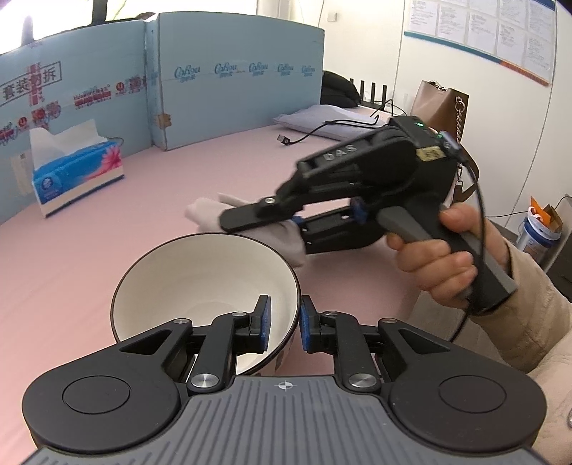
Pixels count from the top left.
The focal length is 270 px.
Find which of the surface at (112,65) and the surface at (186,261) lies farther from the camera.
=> The surface at (112,65).
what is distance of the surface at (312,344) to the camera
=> 0.094 metres.
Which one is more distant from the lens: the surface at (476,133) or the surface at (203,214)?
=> The surface at (476,133).
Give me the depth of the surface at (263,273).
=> 0.159 metres.
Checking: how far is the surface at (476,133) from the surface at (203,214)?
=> 2.126 metres.
